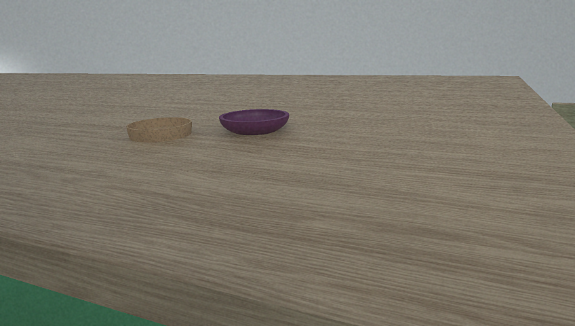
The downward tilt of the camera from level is 17°.
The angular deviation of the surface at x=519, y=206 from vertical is 90°.
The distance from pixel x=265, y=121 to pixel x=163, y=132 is 102 mm.
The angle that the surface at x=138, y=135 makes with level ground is 83°.
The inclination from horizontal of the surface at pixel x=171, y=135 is 82°.
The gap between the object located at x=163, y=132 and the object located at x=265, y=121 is 30 mm.
